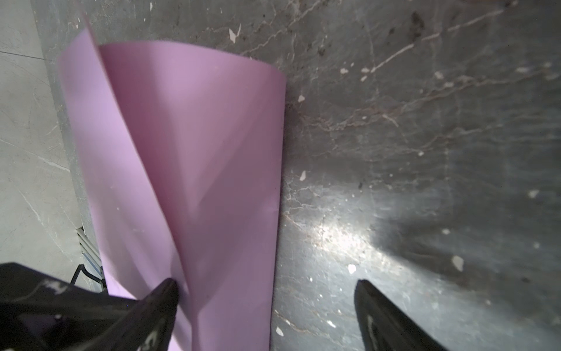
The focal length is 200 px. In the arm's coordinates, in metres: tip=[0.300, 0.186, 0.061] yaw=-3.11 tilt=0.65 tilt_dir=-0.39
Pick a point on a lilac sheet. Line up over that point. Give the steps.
Lilac sheet: pixel (176, 111)
Going straight down, the gripper lands at: (309, 239)
Offset right in the picture ≈ -0.022 m
Offset up in the picture ≈ 0.076 m
Picture right, in the arm's axes = (cos(yaw), sin(yaw)) = (cos(-3.11), sin(-3.11)) = (-1.000, -0.032)
Picture up, in the arm's axes = (-sin(yaw), cos(yaw)) = (0.032, -1.000)
Move = offset right × picture right + offset up × picture up = -0.022 × (-1.000, -0.032) + 0.076 × (0.032, -1.000) = (0.024, -0.075) m
Target = tip + move = (0.300, 0.186) + (0.024, -0.075) = (0.324, 0.111) m
Length of the move = √(0.024² + (-0.075)²) = 0.079 m
Already lined up (within 0.02 m)? 0.079 ≥ 0.02, so no
